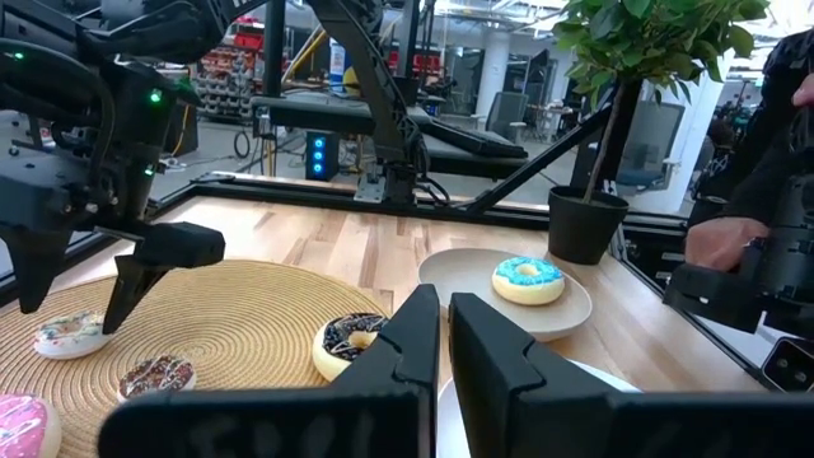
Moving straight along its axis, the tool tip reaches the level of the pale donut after 18.9 cm.
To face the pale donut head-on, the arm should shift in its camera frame down.
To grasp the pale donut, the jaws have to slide left.
